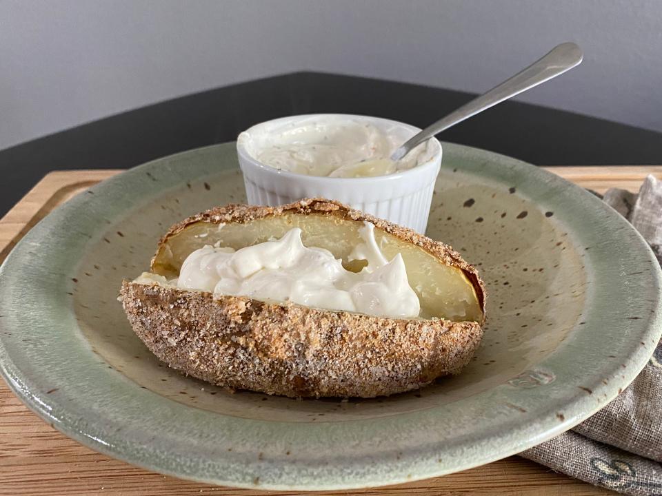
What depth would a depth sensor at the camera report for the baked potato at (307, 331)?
Looks like 32.2 centimeters.
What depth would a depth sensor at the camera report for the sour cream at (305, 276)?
Looks like 33.5 centimeters.
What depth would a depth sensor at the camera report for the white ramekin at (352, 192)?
Looks like 39.7 centimeters.
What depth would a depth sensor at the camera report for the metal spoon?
Looks like 42.6 centimeters.
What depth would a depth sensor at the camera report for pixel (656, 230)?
Looks like 42.8 centimeters.
